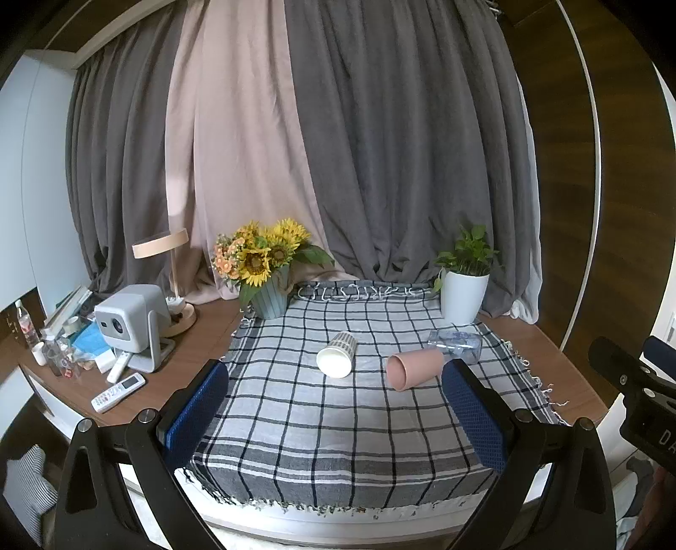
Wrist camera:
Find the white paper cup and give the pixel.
(337, 354)
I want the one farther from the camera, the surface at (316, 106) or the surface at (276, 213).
the surface at (276, 213)
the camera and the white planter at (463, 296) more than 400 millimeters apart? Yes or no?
yes
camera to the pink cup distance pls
around 447 millimeters
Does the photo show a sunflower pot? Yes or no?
yes
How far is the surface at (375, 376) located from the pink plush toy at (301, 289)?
can't see any pink plush toy
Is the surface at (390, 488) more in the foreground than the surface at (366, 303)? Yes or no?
yes
